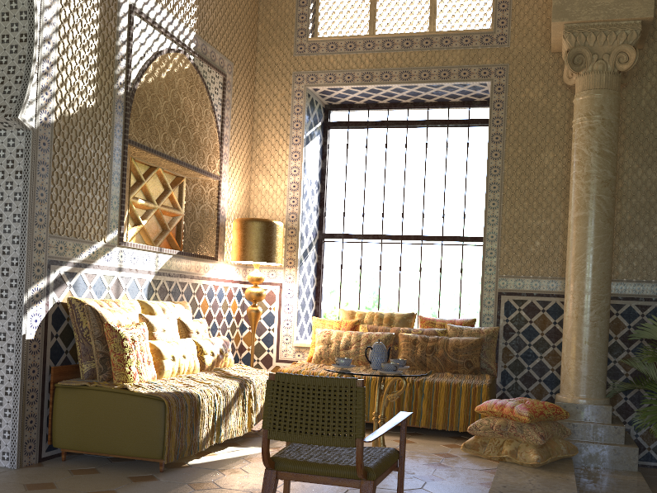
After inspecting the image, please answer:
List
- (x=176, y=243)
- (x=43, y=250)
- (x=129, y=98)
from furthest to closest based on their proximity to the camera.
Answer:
1. (x=176, y=243)
2. (x=129, y=98)
3. (x=43, y=250)

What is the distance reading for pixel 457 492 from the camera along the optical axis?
6.40 metres

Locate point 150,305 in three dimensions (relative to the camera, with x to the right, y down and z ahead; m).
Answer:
(-2.05, 0.69, 8.47)

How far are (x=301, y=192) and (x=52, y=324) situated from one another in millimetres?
5079

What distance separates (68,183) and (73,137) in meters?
0.46

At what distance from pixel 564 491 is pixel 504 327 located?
3892 millimetres

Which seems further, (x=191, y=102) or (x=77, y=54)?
(x=191, y=102)

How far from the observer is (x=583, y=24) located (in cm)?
938

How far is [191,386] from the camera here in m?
7.41

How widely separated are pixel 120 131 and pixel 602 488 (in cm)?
651

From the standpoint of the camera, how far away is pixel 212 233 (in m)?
10.5

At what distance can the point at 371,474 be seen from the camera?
440 centimetres

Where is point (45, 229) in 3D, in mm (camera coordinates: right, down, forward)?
(-2671, -156, 7065)

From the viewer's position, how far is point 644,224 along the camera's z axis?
990 cm

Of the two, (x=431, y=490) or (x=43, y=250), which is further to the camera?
(x=43, y=250)

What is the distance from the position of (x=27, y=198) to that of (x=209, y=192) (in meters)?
3.83

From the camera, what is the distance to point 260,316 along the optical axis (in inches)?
417

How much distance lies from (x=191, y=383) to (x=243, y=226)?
3.29 meters

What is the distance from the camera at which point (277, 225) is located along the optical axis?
10.5 m

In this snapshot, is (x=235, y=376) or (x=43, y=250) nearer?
(x=43, y=250)

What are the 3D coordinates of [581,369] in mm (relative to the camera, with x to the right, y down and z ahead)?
(3219, 1559, 9088)

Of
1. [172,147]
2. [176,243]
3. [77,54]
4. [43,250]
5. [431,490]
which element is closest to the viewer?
[431,490]

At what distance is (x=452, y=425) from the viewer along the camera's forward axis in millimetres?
9096
